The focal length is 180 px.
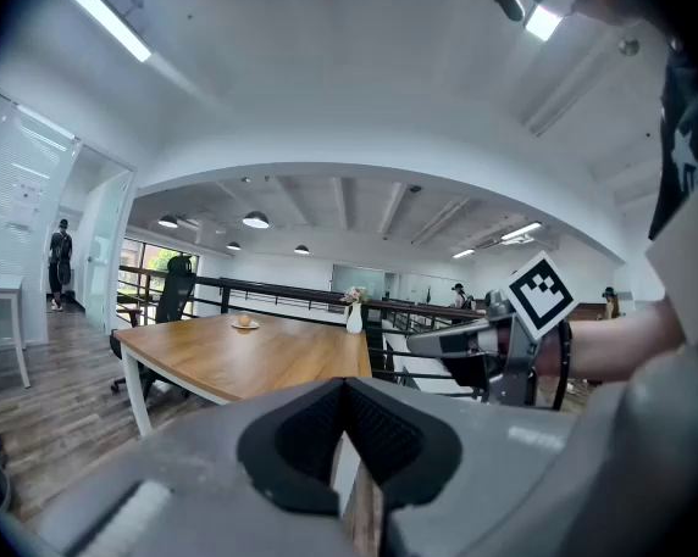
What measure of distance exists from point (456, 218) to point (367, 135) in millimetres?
4195

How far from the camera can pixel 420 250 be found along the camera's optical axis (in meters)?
6.517

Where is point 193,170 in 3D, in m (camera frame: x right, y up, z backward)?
(-1.816, 1.316, -1.578)

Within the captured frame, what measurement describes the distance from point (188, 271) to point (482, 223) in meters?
6.163

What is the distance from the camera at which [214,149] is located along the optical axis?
1.600m

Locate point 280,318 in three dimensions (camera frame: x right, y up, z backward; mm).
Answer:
(-520, -306, -1315)

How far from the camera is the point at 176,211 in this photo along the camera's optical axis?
4230 mm

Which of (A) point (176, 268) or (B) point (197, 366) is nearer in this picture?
(B) point (197, 366)

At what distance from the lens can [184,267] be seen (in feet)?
3.846

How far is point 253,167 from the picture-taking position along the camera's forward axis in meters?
1.568

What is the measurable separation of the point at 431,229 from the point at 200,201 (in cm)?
751.9

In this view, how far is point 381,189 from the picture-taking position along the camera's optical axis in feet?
14.238

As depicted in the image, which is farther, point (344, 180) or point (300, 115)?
point (344, 180)

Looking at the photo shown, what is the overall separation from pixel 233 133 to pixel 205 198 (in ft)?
14.710

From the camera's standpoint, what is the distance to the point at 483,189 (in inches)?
55.98

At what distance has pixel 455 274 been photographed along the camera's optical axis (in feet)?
21.044

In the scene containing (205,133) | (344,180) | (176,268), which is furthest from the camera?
(344,180)

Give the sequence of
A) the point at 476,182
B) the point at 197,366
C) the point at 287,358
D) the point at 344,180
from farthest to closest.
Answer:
the point at 344,180
the point at 476,182
the point at 287,358
the point at 197,366

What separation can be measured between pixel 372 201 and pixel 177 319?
503.3cm

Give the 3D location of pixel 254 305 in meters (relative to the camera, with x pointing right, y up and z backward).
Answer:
(-3.816, -1.083, -6.839)

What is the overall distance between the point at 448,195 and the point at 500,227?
1.811 meters

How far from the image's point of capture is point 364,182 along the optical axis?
4.125m
